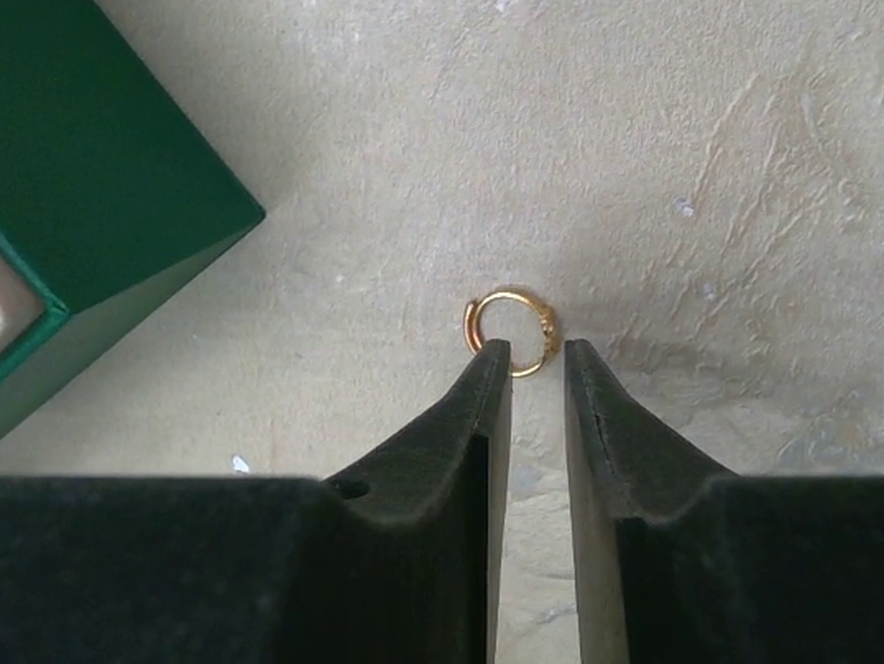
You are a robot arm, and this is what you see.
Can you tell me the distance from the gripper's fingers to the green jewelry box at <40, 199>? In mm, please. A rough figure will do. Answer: It measures 95 mm.
